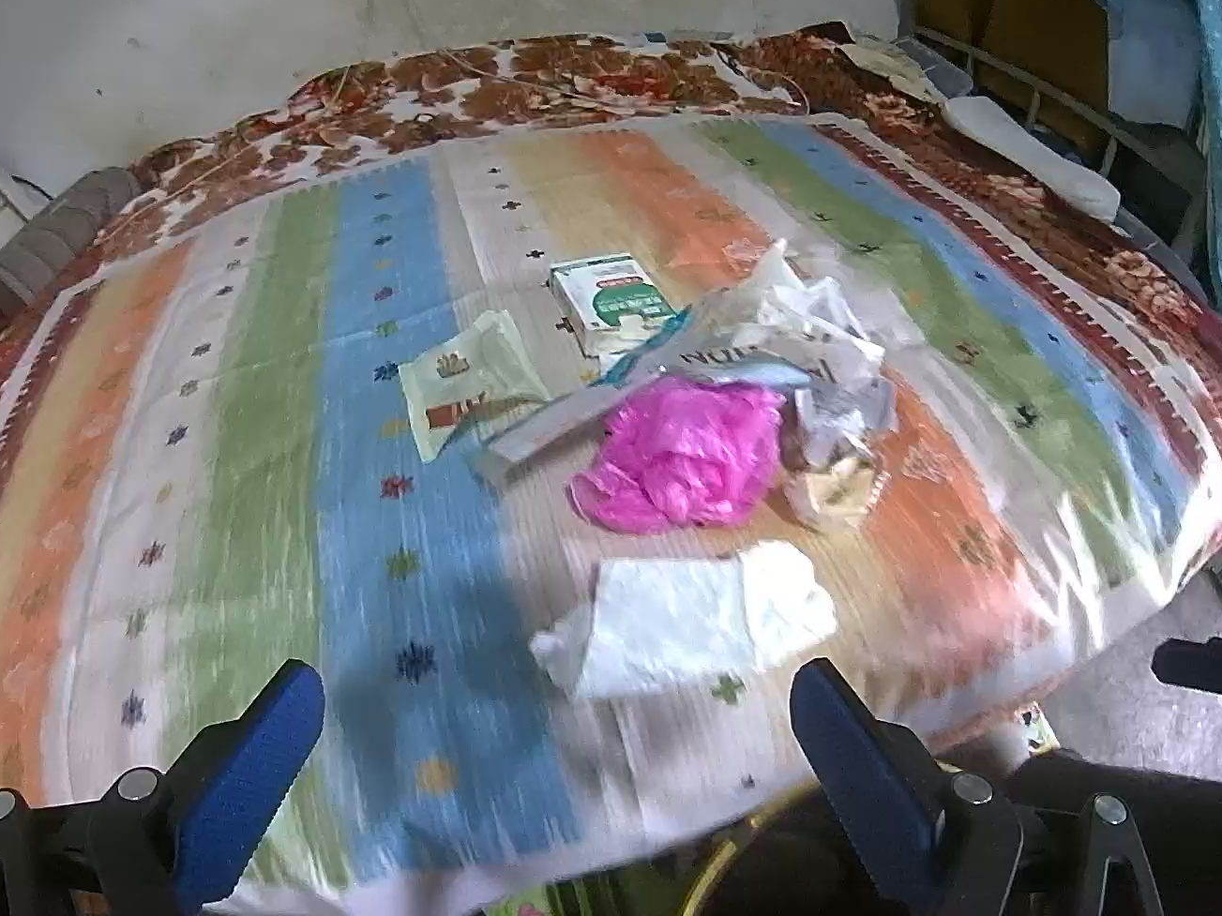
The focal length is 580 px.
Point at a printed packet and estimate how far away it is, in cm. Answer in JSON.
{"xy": [469, 381], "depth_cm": 32.5}
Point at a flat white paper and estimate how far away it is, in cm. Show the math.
Location: (689, 609)
Edges: (676, 559), (691, 689)
Size in pixels = sqrt((691 - 676)^2 + (689 - 559)^2) = 131 px
Actual size ≈ 6.3 cm
Depth = focal length * actual size / size in pixels = 580 * 6.3 / 131 = 27.9 cm
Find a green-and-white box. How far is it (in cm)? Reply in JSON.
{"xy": [611, 302], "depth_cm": 40.5}
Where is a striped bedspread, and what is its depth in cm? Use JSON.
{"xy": [173, 453], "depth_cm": 38.8}
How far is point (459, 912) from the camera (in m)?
0.25
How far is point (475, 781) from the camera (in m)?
0.25
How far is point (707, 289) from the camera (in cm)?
45.2
